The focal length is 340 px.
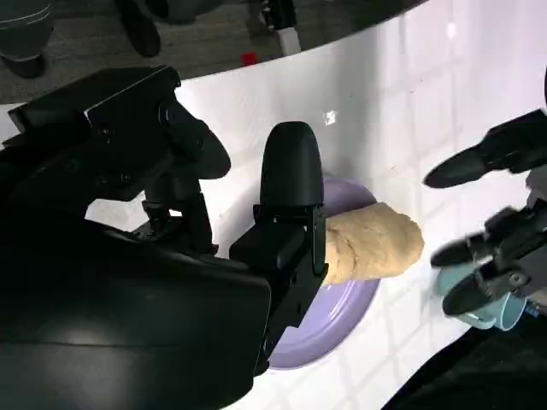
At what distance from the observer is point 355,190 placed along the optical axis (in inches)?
14.50

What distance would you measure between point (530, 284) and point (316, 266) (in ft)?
0.73

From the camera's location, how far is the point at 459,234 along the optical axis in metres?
0.57

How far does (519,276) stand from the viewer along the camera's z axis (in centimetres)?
24.3

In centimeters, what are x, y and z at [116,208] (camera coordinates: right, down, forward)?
(-12.5, 0.0, 26.6)

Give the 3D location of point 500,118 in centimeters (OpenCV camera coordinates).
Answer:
(37.9, -15.1, 55.4)

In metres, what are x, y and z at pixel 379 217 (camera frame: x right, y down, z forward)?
(0.108, 0.009, 0.344)

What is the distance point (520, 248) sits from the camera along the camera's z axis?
0.24 m

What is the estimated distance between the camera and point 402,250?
338mm

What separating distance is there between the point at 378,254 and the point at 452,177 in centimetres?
10.7

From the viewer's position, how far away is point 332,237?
31.0cm

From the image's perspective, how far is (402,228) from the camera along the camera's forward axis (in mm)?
348

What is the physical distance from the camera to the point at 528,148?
23.0 cm

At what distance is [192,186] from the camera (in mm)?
132
